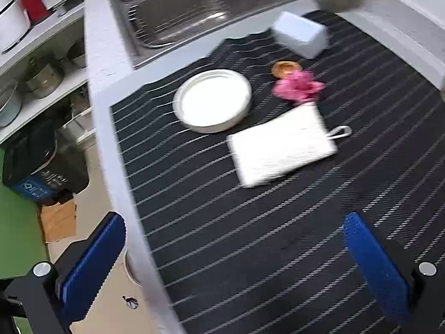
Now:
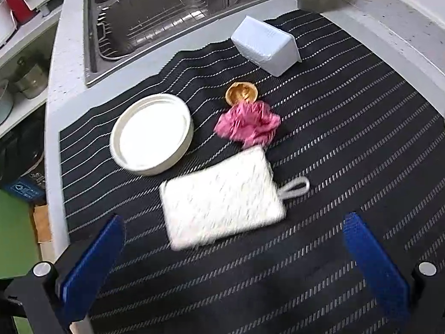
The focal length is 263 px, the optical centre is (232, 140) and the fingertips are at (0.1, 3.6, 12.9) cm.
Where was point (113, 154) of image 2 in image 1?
[180, 117]
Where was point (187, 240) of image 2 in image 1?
[259, 177]
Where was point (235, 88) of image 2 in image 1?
[281, 66]
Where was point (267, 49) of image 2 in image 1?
[305, 36]
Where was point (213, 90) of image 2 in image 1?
[260, 68]
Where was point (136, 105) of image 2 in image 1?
[195, 79]
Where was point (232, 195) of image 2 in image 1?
[294, 139]
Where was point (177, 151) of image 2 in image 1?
[242, 111]
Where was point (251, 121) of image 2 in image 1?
[301, 86]
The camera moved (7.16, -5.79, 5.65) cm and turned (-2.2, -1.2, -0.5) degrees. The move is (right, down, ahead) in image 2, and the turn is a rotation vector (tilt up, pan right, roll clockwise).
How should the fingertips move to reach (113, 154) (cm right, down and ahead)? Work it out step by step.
Same point in image 1: (180, 117)
Lens distortion: too large to triangulate
Depth by eye ≈ 26.5 cm
Right of the camera ≈ -12.9 cm
Down from the camera ≈ 1.6 cm
Offset = (right, down, depth) − fingertips = (-12.9, 1.6, 26.5) − (0.1, 3.6, 12.9) = (-13.0, -2.0, 13.6) cm
Would the fingertips close on that exact spot? no
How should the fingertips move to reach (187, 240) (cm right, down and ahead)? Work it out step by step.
Same point in image 1: (259, 177)
Lens distortion: small
Without the rotation = (259, 177) rotated by (2.2, 1.2, 0.5) degrees = (264, 167)
Disparity in x = 264 − 187 = 77 px
Pixels from centre = 264 − 232 = 32 px
Depth = (focal length × move right − pixels from centre × move ahead) / disparity = (263 × 7.16 − 32 × 5.65) / 77 = (1883.08 − 180.8) / 77 = 1702.28 / 77 = 22.1 cm
Right of the camera ≈ -4.0 cm
Down from the camera ≈ 9.0 cm
Offset = (right, down, depth) − fingertips = (-4.0, 9.0, 22.1) − (0.1, 3.6, 12.9) = (-4.1, 5.4, 9.2) cm
Would the fingertips close on that exact spot? no
